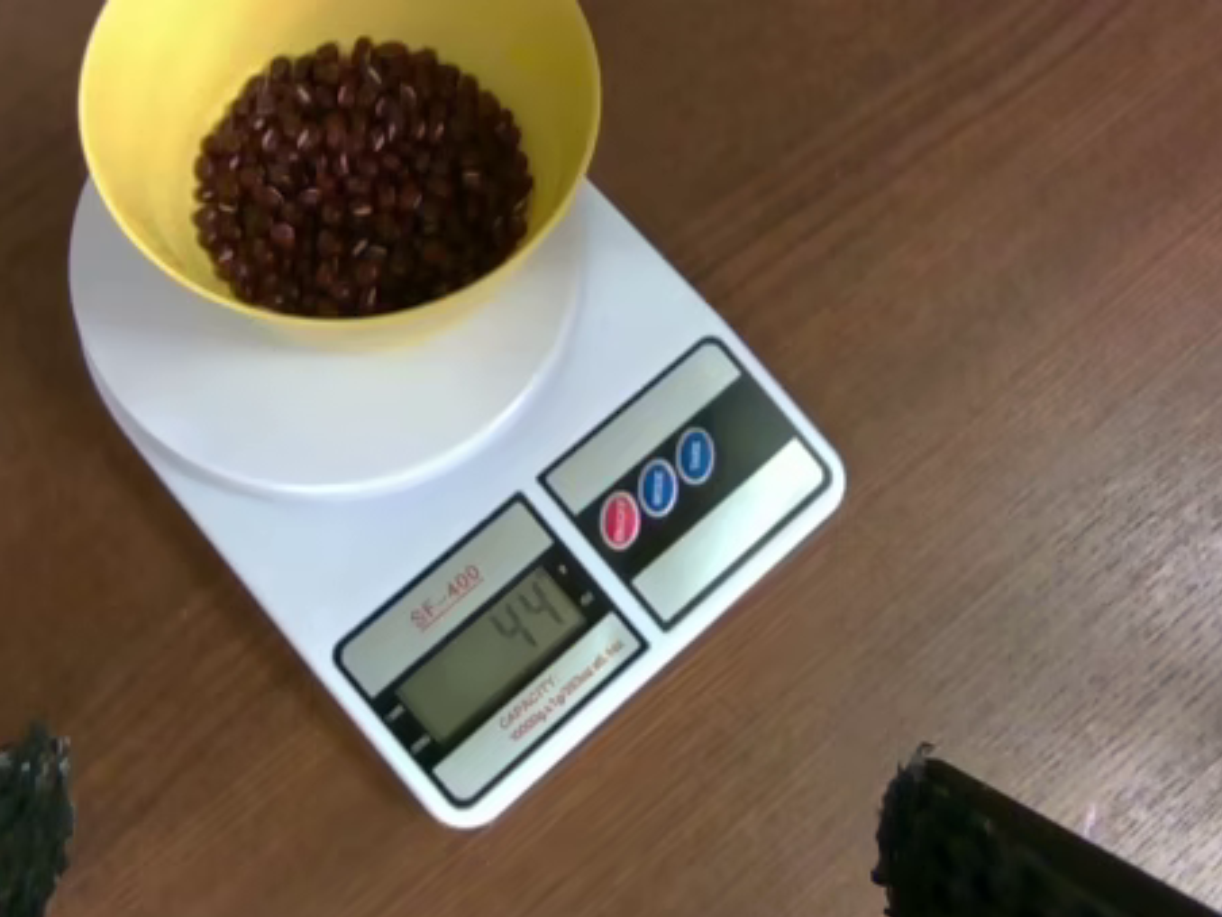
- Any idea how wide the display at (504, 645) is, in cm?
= 1.9
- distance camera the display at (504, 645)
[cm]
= 23.8
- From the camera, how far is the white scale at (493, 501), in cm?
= 24.3
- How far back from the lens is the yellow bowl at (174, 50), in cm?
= 21.9
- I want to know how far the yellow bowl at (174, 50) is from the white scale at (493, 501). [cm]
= 14.1
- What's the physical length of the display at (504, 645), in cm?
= 5.1
